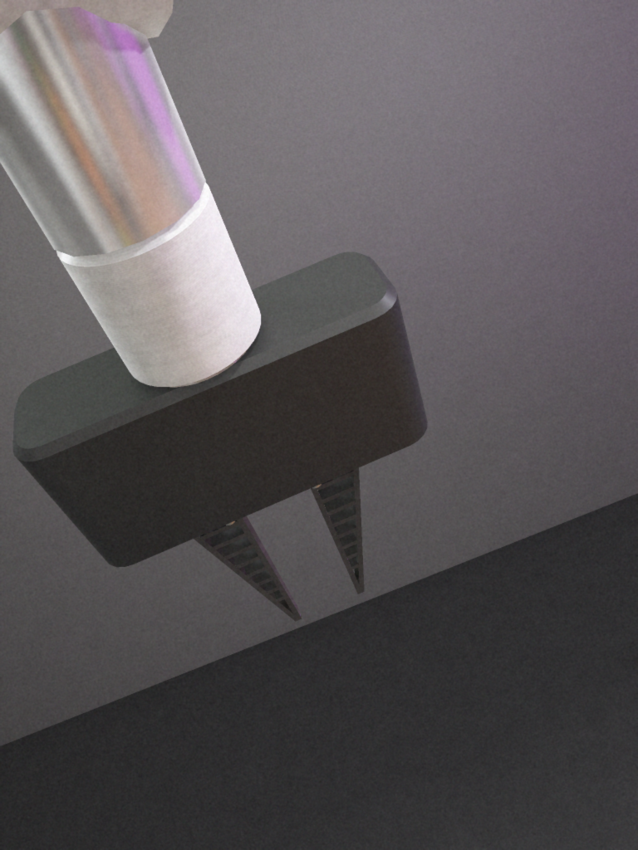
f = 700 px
What's the camera depth reading for the spot at x=136, y=114? (in feet)

0.5 ft

How much distance separates the camera from the spot at x=140, y=192? (in feet)

0.6 ft

Depth reading at the spot at x=131, y=211? (in feet)

0.6 ft

Tell me how far into the scene the spot at x=196, y=732 sits, measured from the camera. (in feet)

6.2 ft

